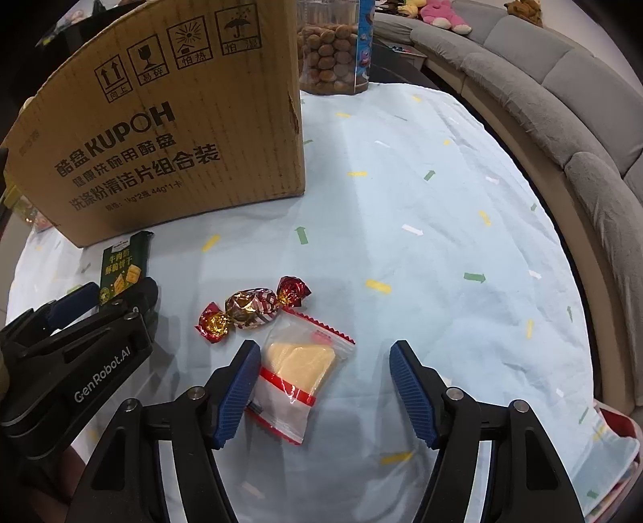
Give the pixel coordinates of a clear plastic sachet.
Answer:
[299,370]

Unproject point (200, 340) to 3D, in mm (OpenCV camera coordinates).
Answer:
(-71, 36, 126)

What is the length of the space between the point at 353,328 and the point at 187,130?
0.454 feet

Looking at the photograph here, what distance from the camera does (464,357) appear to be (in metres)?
0.120

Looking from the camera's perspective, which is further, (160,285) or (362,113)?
(362,113)

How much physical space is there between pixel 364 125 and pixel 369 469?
27.1 centimetres

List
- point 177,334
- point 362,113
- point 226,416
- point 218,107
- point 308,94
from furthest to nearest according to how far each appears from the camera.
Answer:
point 308,94 → point 362,113 → point 177,334 → point 218,107 → point 226,416

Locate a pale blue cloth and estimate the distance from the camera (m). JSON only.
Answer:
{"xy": [402, 250], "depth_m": 0.149}

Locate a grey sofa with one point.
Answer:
(563, 101)

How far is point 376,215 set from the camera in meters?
0.160

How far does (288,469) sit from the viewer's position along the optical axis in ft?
0.318

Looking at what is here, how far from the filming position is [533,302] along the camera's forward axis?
0.429 feet

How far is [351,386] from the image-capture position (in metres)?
0.116

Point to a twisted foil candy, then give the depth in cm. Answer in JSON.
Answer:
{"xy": [253, 308], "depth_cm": 11.9}

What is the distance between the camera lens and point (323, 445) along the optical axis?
0.103 meters

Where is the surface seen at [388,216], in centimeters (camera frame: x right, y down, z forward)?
(4.2, -4.1, 16.0)

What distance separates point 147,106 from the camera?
0.076 metres

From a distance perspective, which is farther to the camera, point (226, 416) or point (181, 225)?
point (181, 225)

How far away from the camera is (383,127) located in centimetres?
20.9

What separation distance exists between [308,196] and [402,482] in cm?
18.8

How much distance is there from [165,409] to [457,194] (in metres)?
0.225
